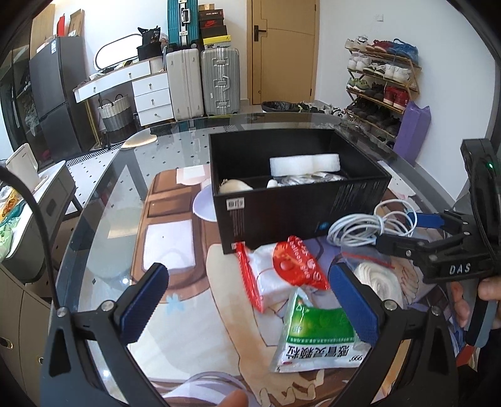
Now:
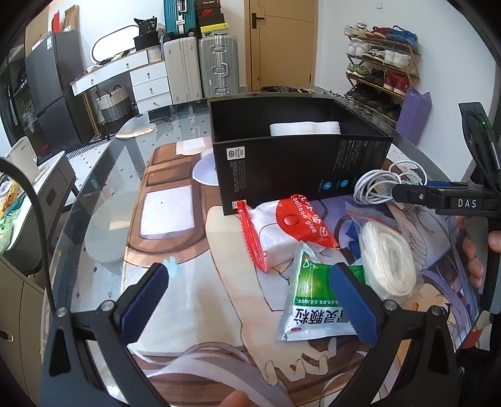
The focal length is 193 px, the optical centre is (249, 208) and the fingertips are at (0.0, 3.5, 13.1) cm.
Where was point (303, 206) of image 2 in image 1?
[299, 250]
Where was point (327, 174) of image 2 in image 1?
[324, 217]
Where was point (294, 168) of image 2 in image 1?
[292, 213]
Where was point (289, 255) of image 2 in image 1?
[284, 297]
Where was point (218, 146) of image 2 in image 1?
[218, 197]
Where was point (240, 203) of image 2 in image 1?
[239, 245]
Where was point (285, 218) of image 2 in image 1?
[281, 263]
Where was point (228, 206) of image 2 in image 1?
[228, 247]
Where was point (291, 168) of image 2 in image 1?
[289, 214]
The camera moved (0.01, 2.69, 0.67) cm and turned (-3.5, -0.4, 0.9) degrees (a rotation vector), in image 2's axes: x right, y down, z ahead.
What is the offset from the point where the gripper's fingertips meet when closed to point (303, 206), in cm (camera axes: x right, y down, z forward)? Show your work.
Same point in image 1: (299, 250)
Lens distortion: small
Corrected for the turn = (299, 250) rotated by (3.5, 0.4, -0.9) degrees = (300, 237)
Shift in y = 237 - 206 = 31 px
Pixels from centre = 237 - 208 = 29 px
Depth = (focal length * move down - pixels from centre * move ahead) / shift = (193 * 2.69 - 29 * 0.67) / 31 = (519.17 - 19.43) / 31 = 499.74 / 31 = 16.1 cm
Right of the camera ≈ 4.7 cm
Down from the camera ≈ -0.2 cm
Offset = (right, down, depth) - fingertips = (4.7, -0.2, 16.1) - (0.0, 3.5, 13.1) = (4.7, -3.7, 3.0) cm
Between the fingers? no
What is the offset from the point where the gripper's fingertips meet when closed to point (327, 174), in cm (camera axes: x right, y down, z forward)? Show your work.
Same point in image 1: (324, 217)
Lens distortion: too large to triangulate
Estimated depth ≈ 16.5 cm
Right of the camera ≈ 7.2 cm
Down from the camera ≈ -3.1 cm
Offset = (right, down, depth) - fingertips = (7.2, -3.1, 16.5) - (0.0, 3.5, 13.1) = (7.2, -6.6, 3.4) cm
Between the fingers? no
